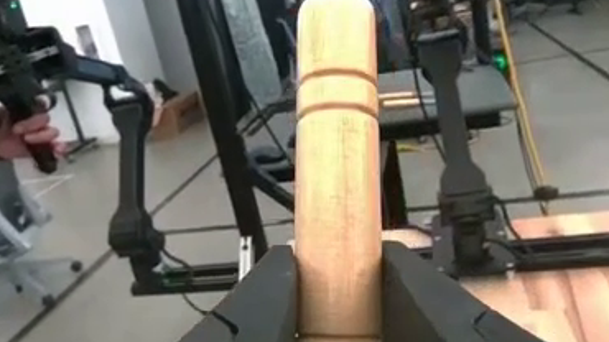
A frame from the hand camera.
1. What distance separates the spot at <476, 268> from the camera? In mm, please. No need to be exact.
864 millimetres.
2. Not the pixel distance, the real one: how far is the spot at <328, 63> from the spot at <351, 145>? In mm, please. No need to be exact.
17 millimetres.
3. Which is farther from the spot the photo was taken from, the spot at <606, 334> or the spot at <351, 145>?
The spot at <606, 334>.
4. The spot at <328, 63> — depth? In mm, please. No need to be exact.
103 millimetres.
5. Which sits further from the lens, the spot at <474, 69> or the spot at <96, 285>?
The spot at <96, 285>.
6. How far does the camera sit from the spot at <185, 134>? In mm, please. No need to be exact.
5839 millimetres.
